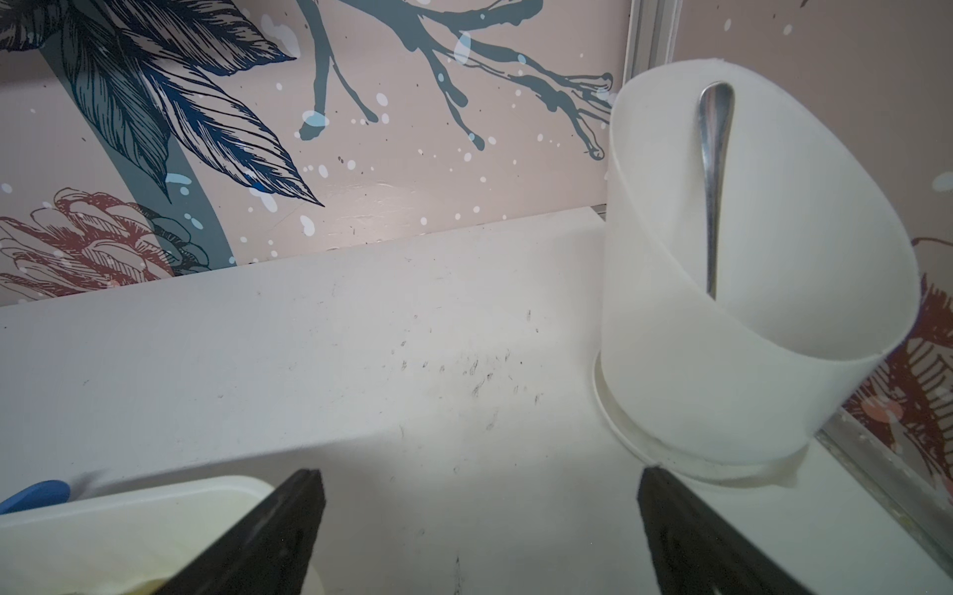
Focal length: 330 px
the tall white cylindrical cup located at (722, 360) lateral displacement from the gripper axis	0.098 meters right
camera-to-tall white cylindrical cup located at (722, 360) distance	0.134 meters
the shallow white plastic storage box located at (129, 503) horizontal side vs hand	left
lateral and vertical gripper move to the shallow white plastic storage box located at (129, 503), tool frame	0.156 meters left, 0.057 meters down
